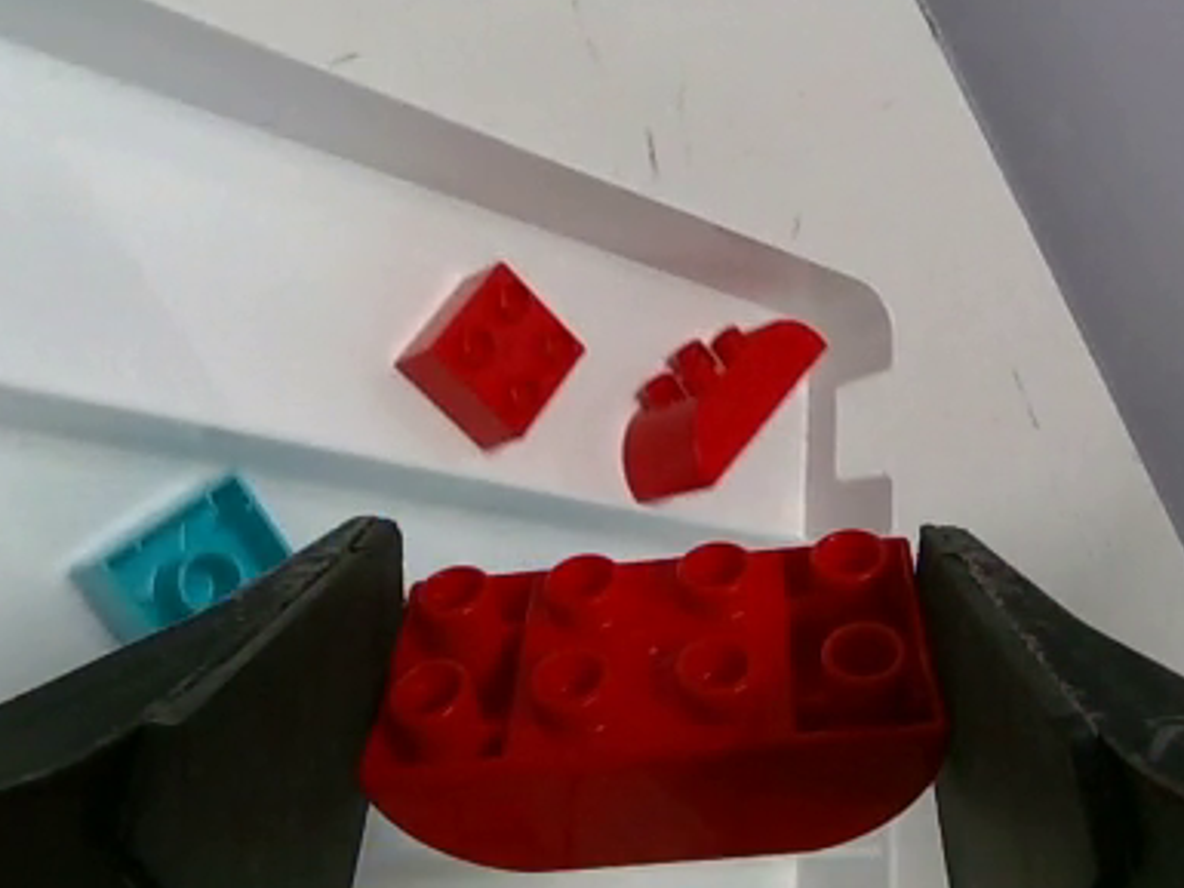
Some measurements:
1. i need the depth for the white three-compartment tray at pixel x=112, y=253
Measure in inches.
About 9.9 in.
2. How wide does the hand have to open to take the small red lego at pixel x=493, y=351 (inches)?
Approximately 1.4 in.
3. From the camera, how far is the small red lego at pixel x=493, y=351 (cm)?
28.6 cm or so.
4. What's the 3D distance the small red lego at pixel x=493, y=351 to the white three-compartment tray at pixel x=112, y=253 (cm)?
About 8.4 cm apart.
